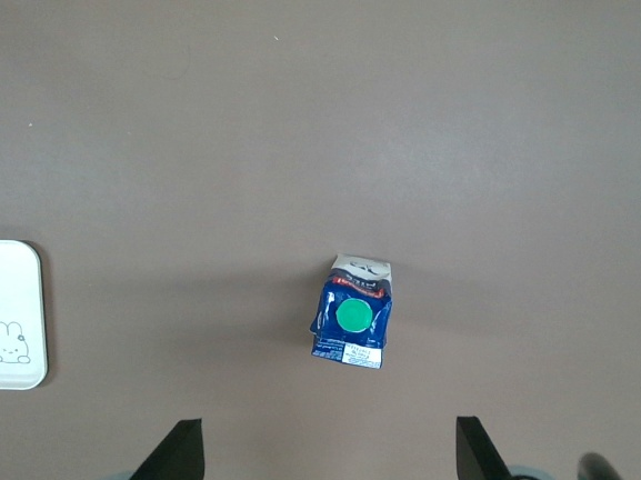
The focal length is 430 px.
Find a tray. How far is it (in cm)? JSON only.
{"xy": [20, 278], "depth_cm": 60.9}
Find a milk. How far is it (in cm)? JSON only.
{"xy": [356, 316], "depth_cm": 41.1}
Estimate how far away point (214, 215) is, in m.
0.60
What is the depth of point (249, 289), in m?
0.62
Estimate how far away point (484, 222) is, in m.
0.60
